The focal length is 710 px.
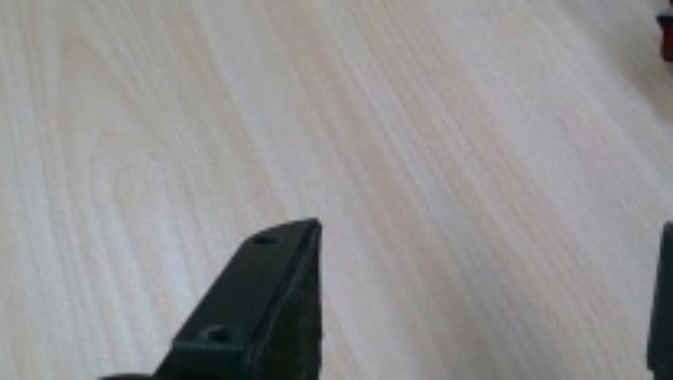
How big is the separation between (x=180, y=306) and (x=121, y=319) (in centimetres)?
1.5

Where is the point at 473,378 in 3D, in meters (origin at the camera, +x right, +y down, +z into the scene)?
(0.031, 0.042, 0.154)

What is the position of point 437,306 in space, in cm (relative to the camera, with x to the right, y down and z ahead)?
(2.4, 2.7, 16.3)

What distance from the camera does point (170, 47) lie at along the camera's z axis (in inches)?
8.42

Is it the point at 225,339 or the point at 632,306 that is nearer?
the point at 225,339

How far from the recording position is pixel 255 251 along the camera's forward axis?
0.094 m

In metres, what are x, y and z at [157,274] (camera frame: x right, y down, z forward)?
(-0.044, 0.022, 0.185)

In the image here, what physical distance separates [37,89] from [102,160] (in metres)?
0.036

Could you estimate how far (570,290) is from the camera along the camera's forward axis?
0.512ft

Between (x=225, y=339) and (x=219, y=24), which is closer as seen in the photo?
(x=225, y=339)

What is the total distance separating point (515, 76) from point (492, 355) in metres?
0.073

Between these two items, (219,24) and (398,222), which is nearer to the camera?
(398,222)

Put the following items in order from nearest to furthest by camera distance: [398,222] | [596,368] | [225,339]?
[225,339], [596,368], [398,222]

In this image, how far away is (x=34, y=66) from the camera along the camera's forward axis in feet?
0.734

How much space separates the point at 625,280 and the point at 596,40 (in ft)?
0.215

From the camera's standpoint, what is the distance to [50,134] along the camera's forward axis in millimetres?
211

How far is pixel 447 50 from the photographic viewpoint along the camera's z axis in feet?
0.623

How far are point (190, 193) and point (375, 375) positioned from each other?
7.0 centimetres

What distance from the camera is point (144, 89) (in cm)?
21.0

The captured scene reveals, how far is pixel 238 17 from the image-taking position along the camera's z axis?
8.35 inches

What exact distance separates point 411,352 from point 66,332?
88mm

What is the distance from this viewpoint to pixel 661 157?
163 mm

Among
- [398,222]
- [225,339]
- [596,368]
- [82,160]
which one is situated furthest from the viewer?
[82,160]
